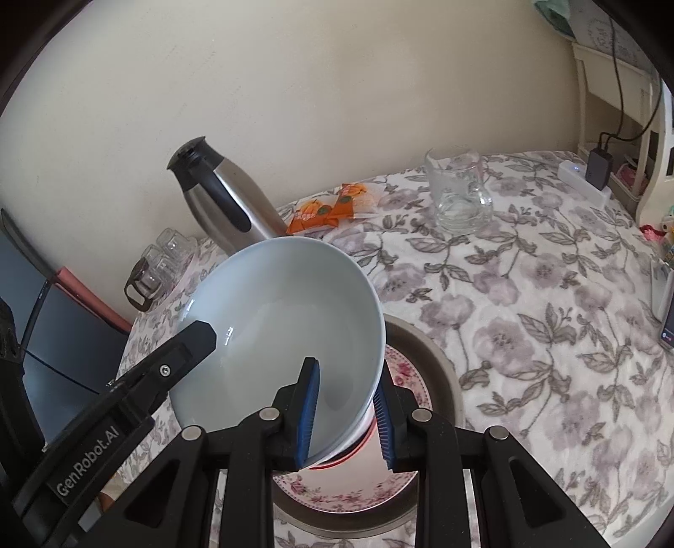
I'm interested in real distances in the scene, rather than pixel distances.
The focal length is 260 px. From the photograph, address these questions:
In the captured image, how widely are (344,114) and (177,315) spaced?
584 millimetres

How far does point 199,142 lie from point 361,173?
1.193 ft

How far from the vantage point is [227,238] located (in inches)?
16.08

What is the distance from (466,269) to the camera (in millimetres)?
316

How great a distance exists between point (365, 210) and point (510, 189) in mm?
268

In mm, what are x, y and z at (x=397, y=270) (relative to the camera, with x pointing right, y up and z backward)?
(79, 37, -360)

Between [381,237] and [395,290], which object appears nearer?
[395,290]

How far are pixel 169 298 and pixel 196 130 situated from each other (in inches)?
16.86

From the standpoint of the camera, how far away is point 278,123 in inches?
17.53

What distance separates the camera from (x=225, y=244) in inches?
16.53

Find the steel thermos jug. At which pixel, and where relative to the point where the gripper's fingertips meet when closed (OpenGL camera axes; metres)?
(223, 198), offset (-0.162, 0.171, -0.181)

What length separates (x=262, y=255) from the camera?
13.8 centimetres

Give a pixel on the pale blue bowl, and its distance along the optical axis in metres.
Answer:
[287,329], 0.143 metres

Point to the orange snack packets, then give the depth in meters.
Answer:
[324,211], 0.451 meters

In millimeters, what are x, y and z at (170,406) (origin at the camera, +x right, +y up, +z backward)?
(-329, -211, -387)

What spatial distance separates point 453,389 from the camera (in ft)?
0.645

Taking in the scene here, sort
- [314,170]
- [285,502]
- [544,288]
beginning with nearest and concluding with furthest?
1. [285,502]
2. [544,288]
3. [314,170]

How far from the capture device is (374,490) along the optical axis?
0.606 feet

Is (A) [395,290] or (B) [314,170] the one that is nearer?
(A) [395,290]

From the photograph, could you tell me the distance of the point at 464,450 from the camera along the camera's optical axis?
6.3cm
